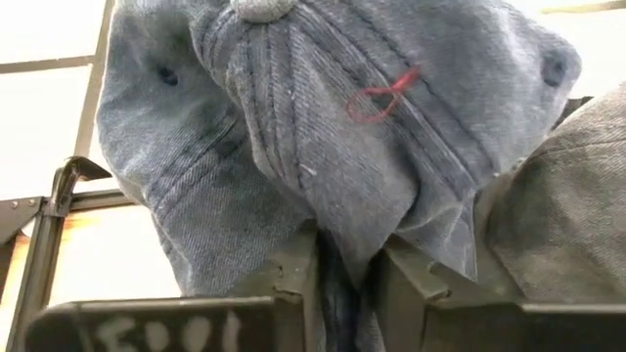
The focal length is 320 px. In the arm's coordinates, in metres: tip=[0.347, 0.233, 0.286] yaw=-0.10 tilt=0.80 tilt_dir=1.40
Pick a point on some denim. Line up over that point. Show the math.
Denim: pixel (240, 152)
Where the gripper would land: (345, 234)
Error right in the picture: about -0.036 m
Error up in the picture: about 0.024 m
Picture right, in the arm's axes = (cos(yaw), sin(yaw)) = (cos(-0.10), sin(-0.10)) = (0.995, -0.100)
Picture up, in the arm's axes = (-sin(yaw), cos(yaw)) = (0.100, 0.995)
Move = error right * picture right + error up * picture up = -0.036 * (0.995, -0.100) + 0.024 * (0.100, 0.995) = (-0.033, 0.027) m
Target = tip + move = (0.347, 0.233) + (-0.033, 0.027) = (0.314, 0.260) m
Distance to move = sqrt((-0.033)^2 + 0.027^2) = 0.043 m
Lined up before the move (within 0.02 m)? 0.043 >= 0.02, so no
